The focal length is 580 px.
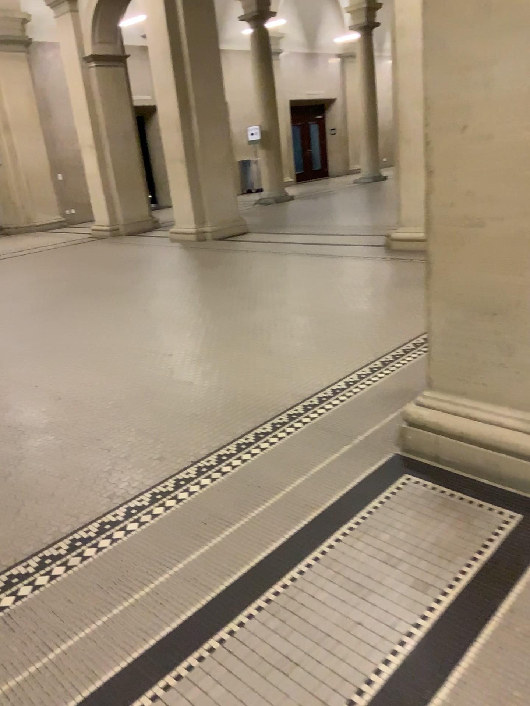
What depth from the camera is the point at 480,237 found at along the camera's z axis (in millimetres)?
2141

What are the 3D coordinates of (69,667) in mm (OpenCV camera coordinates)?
(-552, 914, 1657)

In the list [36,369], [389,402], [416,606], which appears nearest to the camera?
[416,606]

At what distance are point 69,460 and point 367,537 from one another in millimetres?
1517

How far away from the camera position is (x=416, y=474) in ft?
7.95

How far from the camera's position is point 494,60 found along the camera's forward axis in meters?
1.93

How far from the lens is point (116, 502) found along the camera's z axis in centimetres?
244

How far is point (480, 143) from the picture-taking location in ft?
6.69

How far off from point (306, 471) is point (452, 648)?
1034mm

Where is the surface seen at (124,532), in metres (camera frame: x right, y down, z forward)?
(-0.53, 0.72, 2.24)

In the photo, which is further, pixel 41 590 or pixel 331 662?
pixel 41 590

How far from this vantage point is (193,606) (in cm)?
184

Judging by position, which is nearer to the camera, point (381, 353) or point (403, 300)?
point (381, 353)

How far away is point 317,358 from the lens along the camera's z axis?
379 centimetres

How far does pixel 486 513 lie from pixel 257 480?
0.92 m

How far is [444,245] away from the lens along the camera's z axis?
2252 mm

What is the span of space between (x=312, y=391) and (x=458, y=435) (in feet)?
3.53

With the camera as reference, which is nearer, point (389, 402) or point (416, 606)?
point (416, 606)

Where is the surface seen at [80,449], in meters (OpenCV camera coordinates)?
(-0.92, 0.52, 2.93)

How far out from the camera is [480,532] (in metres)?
2.04

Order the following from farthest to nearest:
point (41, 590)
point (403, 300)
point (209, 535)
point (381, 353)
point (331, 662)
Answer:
1. point (403, 300)
2. point (381, 353)
3. point (209, 535)
4. point (41, 590)
5. point (331, 662)

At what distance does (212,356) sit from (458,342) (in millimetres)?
2036

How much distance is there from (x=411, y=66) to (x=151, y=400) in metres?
3.48
